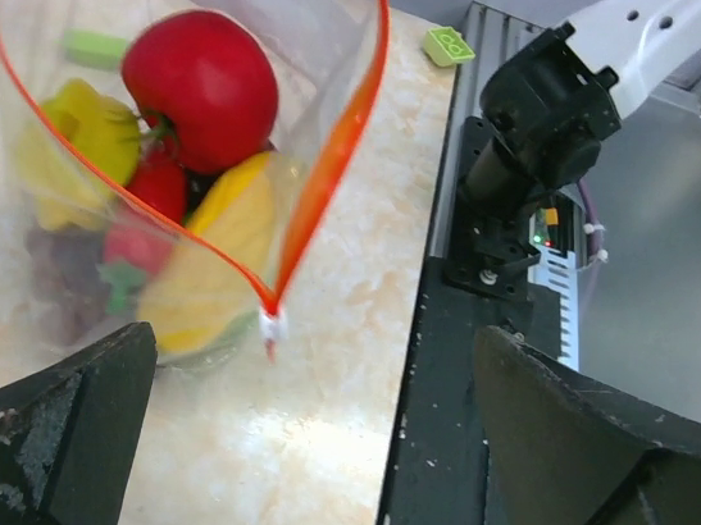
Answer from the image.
| fingertip plane to the yellow pepper at (196, 297) | 57 millimeters |
| the yellow pepper at (196, 297) lateral position vs fingertips | Left: 46 millimeters |
